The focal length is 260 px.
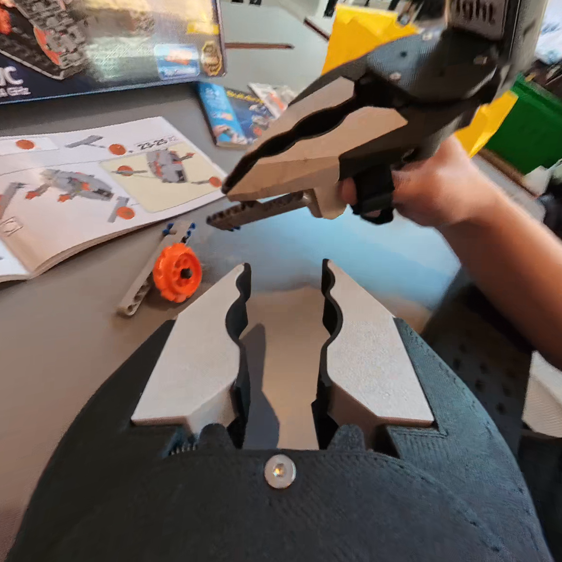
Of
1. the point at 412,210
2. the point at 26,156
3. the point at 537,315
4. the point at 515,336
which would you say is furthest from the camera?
the point at 515,336

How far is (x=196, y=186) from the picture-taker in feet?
0.851

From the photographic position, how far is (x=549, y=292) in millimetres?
221

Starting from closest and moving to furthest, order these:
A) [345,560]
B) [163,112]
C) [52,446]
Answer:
[345,560] → [52,446] → [163,112]

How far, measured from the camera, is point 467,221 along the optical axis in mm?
214

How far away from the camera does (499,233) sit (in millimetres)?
216

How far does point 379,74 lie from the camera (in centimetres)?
15.3

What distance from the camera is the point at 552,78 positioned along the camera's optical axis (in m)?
0.786

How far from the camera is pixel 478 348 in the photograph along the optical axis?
23.1 centimetres

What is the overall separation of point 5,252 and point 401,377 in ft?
0.770

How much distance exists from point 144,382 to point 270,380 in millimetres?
123

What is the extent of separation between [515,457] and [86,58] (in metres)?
0.474

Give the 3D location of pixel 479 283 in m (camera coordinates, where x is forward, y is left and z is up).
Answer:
(0.256, -0.199, -0.003)

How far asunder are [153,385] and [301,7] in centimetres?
497.1

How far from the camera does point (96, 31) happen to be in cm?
23.9

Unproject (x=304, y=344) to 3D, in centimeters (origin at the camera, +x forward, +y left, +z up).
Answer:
(20.6, -2.0, -5.1)

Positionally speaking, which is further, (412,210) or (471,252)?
(471,252)

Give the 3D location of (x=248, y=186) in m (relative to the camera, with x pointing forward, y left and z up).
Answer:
(0.150, 0.017, 0.053)

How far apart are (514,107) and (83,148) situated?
782 mm

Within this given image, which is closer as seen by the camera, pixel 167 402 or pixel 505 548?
pixel 505 548

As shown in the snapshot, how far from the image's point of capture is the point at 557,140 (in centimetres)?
54.1

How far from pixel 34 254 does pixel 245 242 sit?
0.145m
